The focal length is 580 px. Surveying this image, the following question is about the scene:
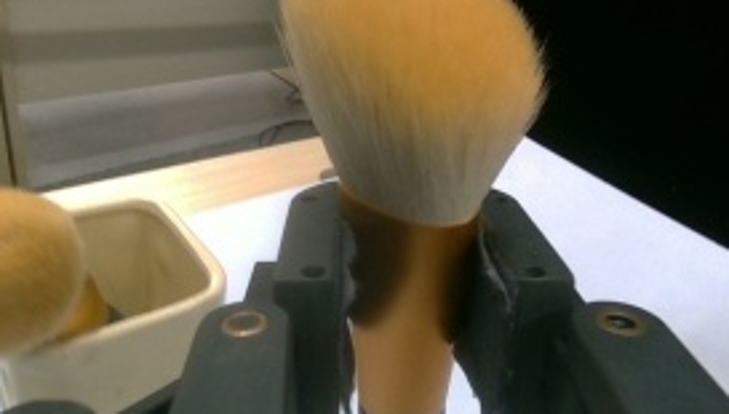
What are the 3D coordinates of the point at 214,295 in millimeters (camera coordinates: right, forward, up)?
(-59, 226, -34)

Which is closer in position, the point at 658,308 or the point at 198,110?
the point at 658,308

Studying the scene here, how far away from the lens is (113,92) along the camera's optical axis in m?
1.533

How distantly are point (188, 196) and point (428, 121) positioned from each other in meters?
0.450

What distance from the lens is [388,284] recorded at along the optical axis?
0.092 m

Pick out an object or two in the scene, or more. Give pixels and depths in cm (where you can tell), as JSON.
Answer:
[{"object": "cup", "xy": [137, 316]}, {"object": "makeup brush", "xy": [407, 102], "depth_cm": 7.5}]

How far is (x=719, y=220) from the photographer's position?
1062mm

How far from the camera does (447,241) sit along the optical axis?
8.8 cm

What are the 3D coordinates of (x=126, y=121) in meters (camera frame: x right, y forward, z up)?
(-0.715, 1.712, 0.257)

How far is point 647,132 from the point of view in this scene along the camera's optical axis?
3.697ft

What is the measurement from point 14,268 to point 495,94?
12.8 centimetres

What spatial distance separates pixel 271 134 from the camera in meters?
2.106

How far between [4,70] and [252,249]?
1.197 metres

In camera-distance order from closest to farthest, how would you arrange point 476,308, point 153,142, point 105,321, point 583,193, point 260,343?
point 260,343 → point 476,308 → point 105,321 → point 583,193 → point 153,142

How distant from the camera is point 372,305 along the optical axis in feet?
0.314

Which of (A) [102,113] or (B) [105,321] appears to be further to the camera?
(A) [102,113]

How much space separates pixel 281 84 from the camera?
2108mm

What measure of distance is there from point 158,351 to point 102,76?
146.8 centimetres
